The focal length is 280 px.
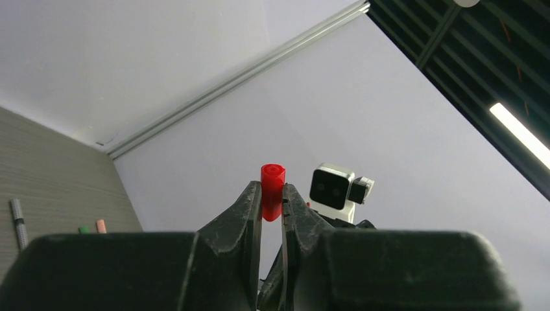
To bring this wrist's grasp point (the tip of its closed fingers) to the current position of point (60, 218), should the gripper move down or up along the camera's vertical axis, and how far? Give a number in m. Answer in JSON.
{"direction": "down", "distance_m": 0.090}

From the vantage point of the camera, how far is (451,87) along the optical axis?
232.2cm

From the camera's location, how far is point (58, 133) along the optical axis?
62.9 cm

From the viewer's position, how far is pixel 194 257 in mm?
39

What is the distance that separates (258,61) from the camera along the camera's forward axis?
0.862 m

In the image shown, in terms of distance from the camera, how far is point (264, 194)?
0.462 feet

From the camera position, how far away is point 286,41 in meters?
0.867

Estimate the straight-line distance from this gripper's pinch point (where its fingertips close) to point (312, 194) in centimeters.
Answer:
17.2

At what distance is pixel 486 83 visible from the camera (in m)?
2.031

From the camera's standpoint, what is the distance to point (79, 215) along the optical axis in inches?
21.31

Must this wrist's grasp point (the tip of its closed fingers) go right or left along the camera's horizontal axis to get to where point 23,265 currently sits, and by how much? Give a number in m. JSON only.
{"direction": "left", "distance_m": 0.026}

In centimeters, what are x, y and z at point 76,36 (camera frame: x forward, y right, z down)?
(51.6, -37.0, -22.5)

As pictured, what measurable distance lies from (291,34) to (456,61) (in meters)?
1.943

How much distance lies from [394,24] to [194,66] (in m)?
2.424

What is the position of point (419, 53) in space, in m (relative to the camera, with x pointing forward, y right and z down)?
(2.409, 1.254, -0.900)

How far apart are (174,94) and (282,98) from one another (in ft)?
1.029

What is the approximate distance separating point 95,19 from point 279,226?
0.596 meters

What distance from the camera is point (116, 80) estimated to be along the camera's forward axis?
64.4 cm

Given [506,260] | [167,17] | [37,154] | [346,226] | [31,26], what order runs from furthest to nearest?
[506,260] > [167,17] > [37,154] > [31,26] > [346,226]

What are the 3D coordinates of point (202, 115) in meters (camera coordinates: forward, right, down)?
(0.858, -0.222, -0.129)

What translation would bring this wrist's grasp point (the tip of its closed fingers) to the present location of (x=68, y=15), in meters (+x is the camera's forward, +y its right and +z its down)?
(0.332, -0.356, -0.265)

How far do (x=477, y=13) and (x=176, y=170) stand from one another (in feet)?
7.385

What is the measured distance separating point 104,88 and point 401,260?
2.475 feet

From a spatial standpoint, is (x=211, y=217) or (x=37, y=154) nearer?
(x=37, y=154)

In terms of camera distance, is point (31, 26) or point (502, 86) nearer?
point (31, 26)

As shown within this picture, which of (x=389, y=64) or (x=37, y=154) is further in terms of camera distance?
(x=389, y=64)

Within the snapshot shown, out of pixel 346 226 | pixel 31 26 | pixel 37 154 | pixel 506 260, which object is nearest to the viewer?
pixel 346 226
